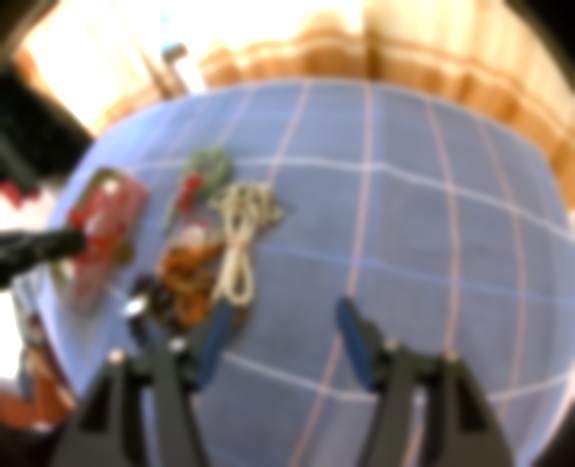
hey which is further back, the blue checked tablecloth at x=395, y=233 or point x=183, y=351 The blue checked tablecloth at x=395, y=233.
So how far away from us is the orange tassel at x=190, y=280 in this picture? Approximately 16.7 centimetres.
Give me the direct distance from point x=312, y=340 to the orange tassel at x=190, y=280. Approximately 10.6 centimetres.
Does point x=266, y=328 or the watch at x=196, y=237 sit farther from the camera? The watch at x=196, y=237.
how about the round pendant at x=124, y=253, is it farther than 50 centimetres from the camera No.
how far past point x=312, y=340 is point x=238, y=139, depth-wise Approximately 10.8 centimetres.
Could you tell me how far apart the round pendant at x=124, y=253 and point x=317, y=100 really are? Approximately 31.9 centimetres.
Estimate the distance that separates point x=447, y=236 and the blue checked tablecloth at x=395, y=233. Approximately 5.1 centimetres.
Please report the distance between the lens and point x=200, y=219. Approximately 21.0 centimetres.
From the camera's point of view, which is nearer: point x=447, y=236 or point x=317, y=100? Point x=447, y=236.
